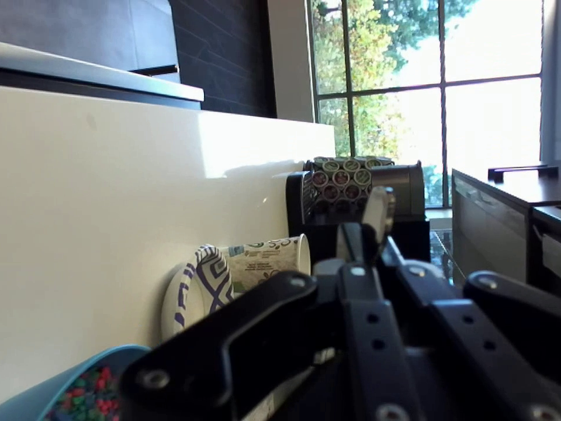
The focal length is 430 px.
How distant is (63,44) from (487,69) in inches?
139.50

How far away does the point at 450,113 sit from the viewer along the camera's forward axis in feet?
13.161

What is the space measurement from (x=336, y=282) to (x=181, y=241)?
364 millimetres

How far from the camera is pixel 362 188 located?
1216mm

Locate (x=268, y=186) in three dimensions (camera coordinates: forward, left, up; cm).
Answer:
(86.2, 2.4, 4.9)

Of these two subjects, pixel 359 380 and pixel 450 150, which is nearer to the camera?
pixel 359 380

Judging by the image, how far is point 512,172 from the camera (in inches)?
68.83

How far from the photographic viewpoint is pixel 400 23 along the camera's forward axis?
3.902 meters

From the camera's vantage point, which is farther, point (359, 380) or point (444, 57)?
point (444, 57)

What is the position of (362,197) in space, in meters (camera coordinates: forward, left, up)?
(1.219, -0.233, 0.036)

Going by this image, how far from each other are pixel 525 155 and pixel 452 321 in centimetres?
444.6

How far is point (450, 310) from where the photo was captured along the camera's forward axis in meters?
0.101

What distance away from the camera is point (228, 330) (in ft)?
0.329

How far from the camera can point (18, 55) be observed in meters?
0.322

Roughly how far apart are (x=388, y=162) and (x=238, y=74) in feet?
8.232

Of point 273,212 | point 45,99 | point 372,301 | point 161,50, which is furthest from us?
point 161,50

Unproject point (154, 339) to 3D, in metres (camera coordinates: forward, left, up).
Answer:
(0.404, 0.119, -0.122)

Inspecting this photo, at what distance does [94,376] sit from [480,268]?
1.812 m

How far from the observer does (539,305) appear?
0.357 feet

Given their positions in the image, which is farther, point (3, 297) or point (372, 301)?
point (3, 297)

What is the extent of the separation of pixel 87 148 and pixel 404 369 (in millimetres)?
304

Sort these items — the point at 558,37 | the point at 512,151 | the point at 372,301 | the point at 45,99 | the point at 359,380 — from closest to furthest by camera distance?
the point at 359,380 < the point at 372,301 < the point at 45,99 < the point at 558,37 < the point at 512,151

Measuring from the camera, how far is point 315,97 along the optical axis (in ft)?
14.099
